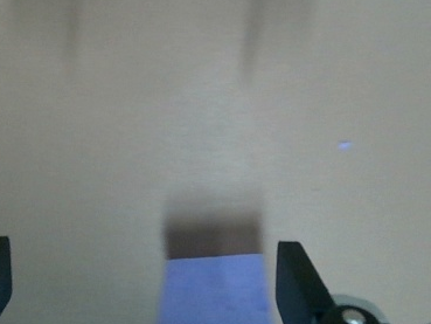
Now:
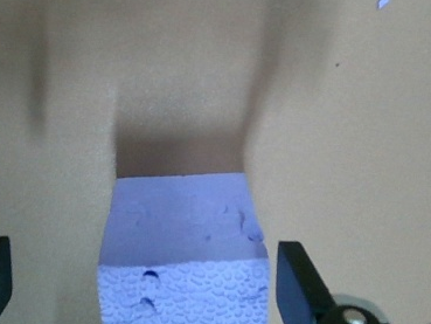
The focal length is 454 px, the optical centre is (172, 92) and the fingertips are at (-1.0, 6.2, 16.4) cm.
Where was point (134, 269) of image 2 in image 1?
out of view
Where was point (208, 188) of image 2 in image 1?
[232, 268]
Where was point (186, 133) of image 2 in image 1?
[215, 222]
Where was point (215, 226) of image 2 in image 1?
[238, 298]
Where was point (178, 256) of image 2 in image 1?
[211, 322]
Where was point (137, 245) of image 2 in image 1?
[182, 313]
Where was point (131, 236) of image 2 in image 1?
[177, 307]
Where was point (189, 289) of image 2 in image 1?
out of view
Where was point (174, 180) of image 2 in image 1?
[207, 261]
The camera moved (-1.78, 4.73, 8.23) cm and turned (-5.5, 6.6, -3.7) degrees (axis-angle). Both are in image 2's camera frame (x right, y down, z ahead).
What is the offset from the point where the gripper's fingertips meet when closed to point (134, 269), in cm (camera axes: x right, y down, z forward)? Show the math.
Match in image 1: out of view, so can't triangulate
Estimated depth ≈ 14.4 cm
Right of the camera = (x − centre x) × depth / focal length = (134 − 172) × 14.4 / 454 = -1.2 cm
Down from the camera = (y − centre y) × depth / focal length = (269 − 92) × 14.4 / 454 = 5.6 cm
Offset = (right, down, depth) − fingertips = (-1.2, 5.6, 14.4) − (-1.0, 6.2, 16.4) = (-0.2, -0.6, -2.0) cm
Would the fingertips close on that exact spot? yes
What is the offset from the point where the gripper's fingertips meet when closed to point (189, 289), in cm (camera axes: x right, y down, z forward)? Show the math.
Match in image 1: out of view, so can't triangulate
Estimated depth ≈ 14.6 cm
Right of the camera = (x − centre x) × depth / focal length = (189 − 172) × 14.6 / 454 = 0.5 cm
Down from the camera = (y − centre y) × depth / focal length = (289 − 92) × 14.6 / 454 = 6.3 cm
Offset = (right, down, depth) − fingertips = (0.5, 6.3, 14.6) − (-1.0, 6.2, 16.4) = (1.5, 0.1, -1.8) cm
Would the fingertips close on that exact spot? yes
